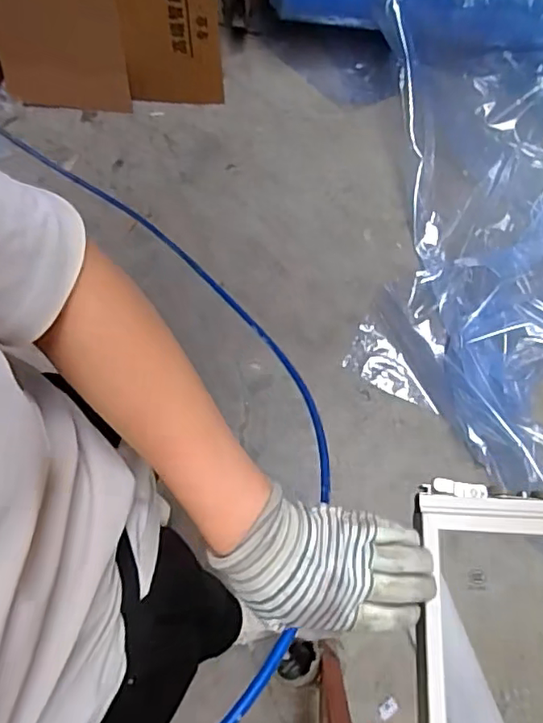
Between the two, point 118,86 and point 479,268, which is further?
point 118,86

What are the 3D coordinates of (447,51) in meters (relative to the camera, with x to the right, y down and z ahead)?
(0.532, -0.925, 1.604)

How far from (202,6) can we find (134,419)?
1425 mm

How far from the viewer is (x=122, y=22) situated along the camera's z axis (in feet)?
4.89

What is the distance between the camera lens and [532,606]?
1258 mm

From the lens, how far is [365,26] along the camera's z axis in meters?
1.54

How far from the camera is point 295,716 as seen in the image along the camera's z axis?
4.016 feet

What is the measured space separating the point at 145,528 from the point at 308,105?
1.52 m

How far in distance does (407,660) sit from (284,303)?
88.0 centimetres

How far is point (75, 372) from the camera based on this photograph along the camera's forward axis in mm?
347

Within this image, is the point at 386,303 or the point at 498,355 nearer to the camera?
the point at 498,355

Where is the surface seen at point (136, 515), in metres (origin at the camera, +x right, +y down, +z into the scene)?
(-0.099, 0.116, 0.451)

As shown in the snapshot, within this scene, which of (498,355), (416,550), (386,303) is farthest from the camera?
(386,303)

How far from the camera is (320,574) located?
0.39 metres

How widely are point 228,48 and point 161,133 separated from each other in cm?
38.4

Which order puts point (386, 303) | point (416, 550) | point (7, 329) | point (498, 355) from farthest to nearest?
point (386, 303)
point (498, 355)
point (416, 550)
point (7, 329)

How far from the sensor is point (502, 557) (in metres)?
1.31

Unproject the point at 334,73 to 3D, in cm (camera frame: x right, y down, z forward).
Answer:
(21.1, -91.8, 174.1)

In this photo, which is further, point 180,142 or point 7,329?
point 180,142

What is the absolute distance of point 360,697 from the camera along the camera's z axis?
4.034 ft

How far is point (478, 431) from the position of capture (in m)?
1.34

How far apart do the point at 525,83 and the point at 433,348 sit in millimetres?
902

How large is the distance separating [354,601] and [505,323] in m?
1.12
